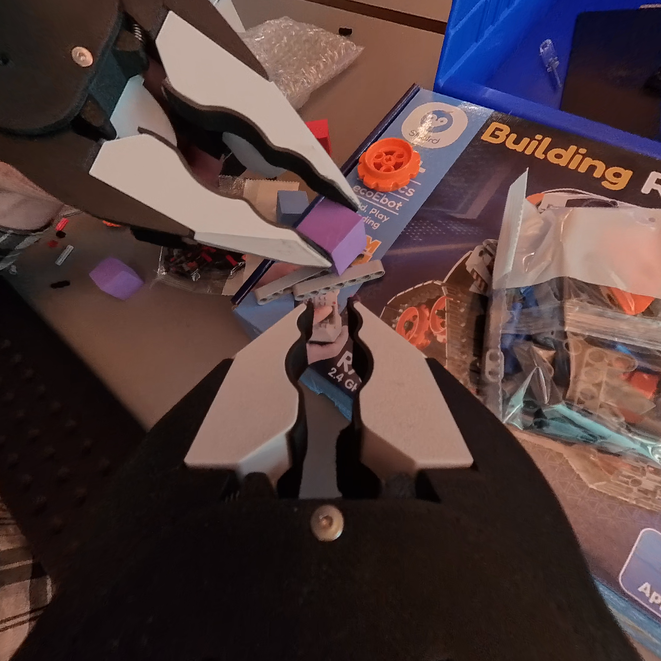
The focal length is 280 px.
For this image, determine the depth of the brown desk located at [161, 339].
Around 244 mm.
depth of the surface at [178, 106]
The surface at [178, 106] sits about 116 mm away.
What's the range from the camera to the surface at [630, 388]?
106 mm, roughly.
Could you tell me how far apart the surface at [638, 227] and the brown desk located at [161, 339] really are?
About 315 mm apart.
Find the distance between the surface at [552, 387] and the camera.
111 mm from the camera.
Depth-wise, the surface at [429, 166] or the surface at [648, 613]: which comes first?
The surface at [648, 613] is nearer the lens.
